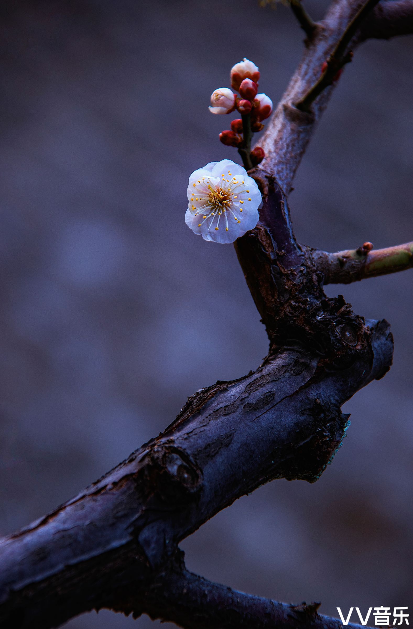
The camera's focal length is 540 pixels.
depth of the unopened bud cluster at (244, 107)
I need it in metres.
approx. 0.177 metres
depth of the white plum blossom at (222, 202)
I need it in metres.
approx. 0.167 metres
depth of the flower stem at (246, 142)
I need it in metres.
approx. 0.179 metres
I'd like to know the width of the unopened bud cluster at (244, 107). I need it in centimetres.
approx. 2.1 centimetres
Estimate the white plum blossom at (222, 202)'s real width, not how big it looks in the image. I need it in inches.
approx. 0.9 inches
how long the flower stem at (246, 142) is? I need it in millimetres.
approx. 18 millimetres
